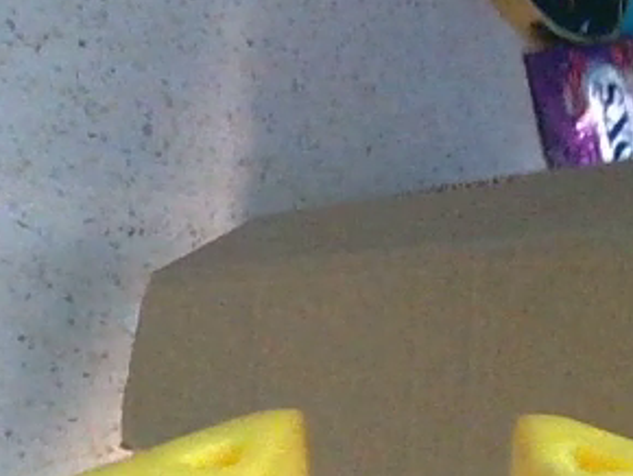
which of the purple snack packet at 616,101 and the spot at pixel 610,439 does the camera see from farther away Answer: the purple snack packet at 616,101
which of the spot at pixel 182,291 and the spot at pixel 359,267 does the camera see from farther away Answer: the spot at pixel 182,291
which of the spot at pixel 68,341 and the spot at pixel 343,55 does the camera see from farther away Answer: the spot at pixel 343,55
